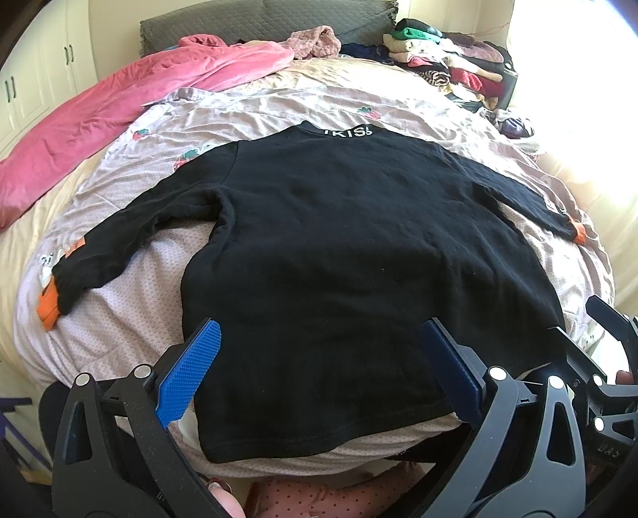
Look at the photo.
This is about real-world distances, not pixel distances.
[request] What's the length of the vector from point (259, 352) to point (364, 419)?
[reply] Approximately 10.0 cm.
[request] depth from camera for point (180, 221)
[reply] Approximately 24.9 cm.
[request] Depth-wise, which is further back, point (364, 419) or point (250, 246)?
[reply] Point (250, 246).
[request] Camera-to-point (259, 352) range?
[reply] Approximately 17.7 cm.
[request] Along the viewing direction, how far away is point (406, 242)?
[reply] Approximately 23.0 cm.
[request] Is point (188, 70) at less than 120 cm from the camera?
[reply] Yes.
